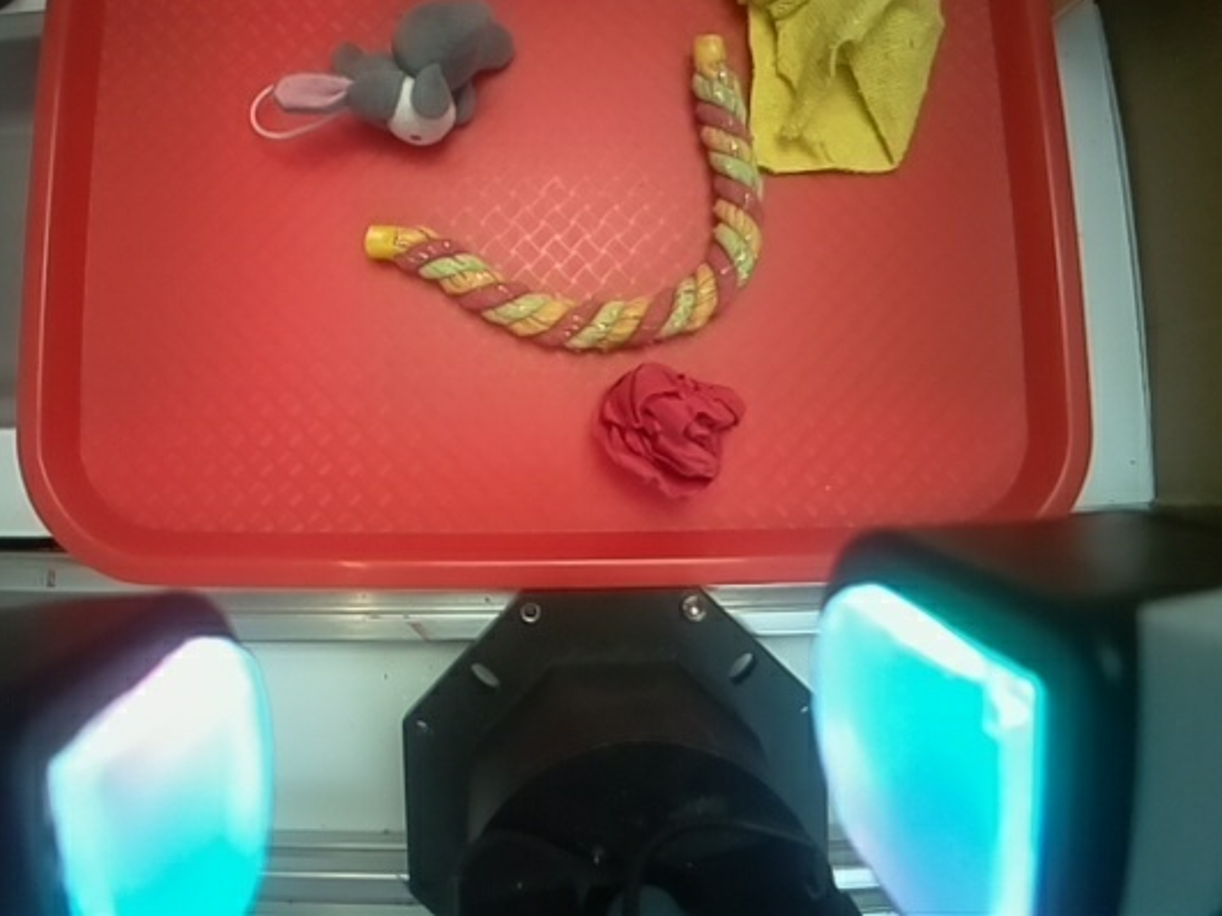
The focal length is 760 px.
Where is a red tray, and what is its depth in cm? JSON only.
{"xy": [199, 436], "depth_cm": 28.7}
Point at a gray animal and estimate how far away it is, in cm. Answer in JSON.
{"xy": [406, 74], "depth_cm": 27.5}
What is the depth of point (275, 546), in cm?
28.0
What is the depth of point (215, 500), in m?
0.285
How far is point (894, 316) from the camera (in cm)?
29.8
